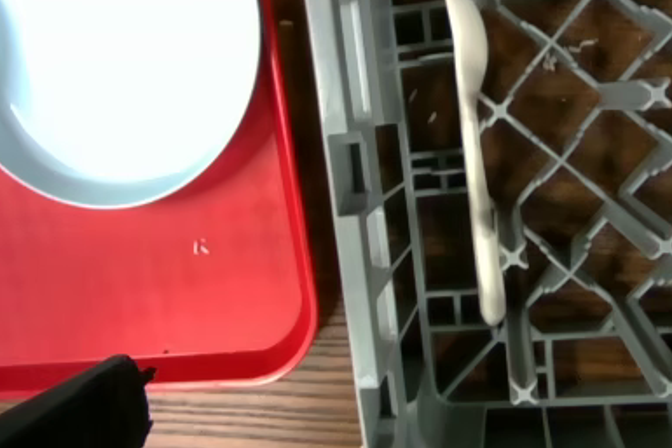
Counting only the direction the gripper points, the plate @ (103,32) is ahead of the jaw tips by 0.24 m.
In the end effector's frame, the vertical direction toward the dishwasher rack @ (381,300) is down.
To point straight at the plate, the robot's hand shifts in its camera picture up.
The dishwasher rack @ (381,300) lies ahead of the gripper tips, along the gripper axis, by 0.11 m.
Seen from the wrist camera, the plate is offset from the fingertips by 0.17 m to the left.
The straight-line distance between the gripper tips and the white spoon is 0.15 m.
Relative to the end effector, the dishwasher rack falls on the left.
